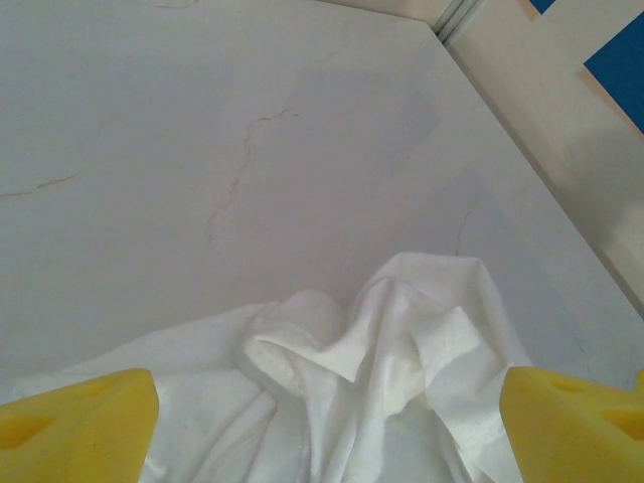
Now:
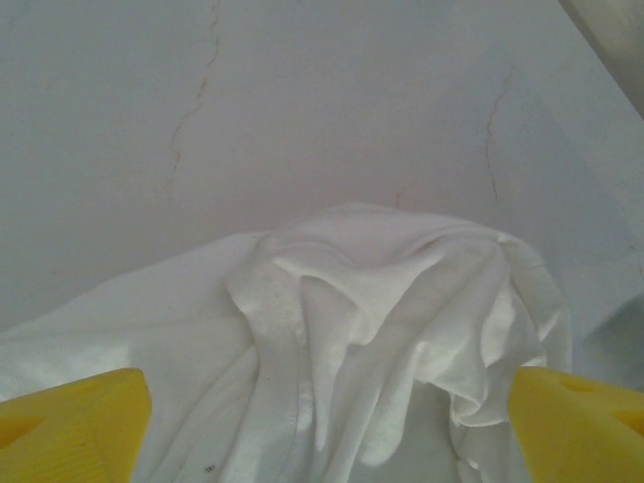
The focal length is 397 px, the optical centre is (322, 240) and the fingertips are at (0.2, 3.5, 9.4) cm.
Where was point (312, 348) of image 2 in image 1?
[306, 396]
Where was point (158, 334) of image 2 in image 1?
[185, 382]
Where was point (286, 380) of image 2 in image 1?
[291, 419]
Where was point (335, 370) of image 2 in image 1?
[325, 411]
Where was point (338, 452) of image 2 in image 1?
[325, 478]
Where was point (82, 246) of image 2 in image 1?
[129, 305]
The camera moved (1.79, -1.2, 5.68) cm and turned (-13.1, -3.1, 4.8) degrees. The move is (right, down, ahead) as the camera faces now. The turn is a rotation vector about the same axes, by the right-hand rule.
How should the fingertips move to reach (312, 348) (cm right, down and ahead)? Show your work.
Match in image 1: (306, 396)
Lens distortion: small
Without the rotation = (306, 396) rotated by (13.1, 3.1, -4.8) degrees = (337, 298)
Shift in y = 298 − 348 = -50 px
Pixels from centre = 298 − 240 = 58 px
Depth = (focal length × move down − pixels from centre × move ahead) / shift = (397 × (-1.2) − 58 × 5.68) / (-50) = (-476.4 − 329.44) / (-50) = -805.84 / (-50) = 16.1 cm
Right of the camera = (x − centre x) × depth / focal length = (312 − 322) × 16.1 / 397 = -0.4 cm
Down from the camera = (y − centre y) × depth / focal length = (348 − 240) × 16.1 / 397 = 4.4 cm
From the fingertips = (right, down, depth) − fingertips = (-0.4, 4.4, 16.1) − (0.2, 3.5, 9.4) = (-0.6, 0.9, 6.7) cm
Between the fingers? no
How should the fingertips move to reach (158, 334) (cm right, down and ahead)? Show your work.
Match in image 1: (185, 382)
Lens distortion: small
Without the rotation = (185, 382) rotated by (13.1, 3.1, -4.8) degrees = (223, 294)
Shift in x = 223 − 158 = 65 px
Pixels from centre = 223 − 322 = -99 px
Depth = (focal length × move right − pixels from centre × move ahead) / shift = (397 × 1.79 − (-99) × 5.68) / 65 = (710.63 − (-562.32)) / 65 = 1272.95 / 65 = 19.6 cm
Right of the camera = (x − centre x) × depth / focal length = (158 − 322) × 19.6 / 397 = -8.1 cm
Down from the camera = (y − centre y) × depth / focal length = (334 − 240) × 19.6 / 397 = 4.6 cm
From the fingertips = (right, down, depth) − fingertips = (-8.1, 4.6, 19.6) − (0.2, 3.5, 9.4) = (-8.3, 1.1, 10.2) cm
Between the fingers? no
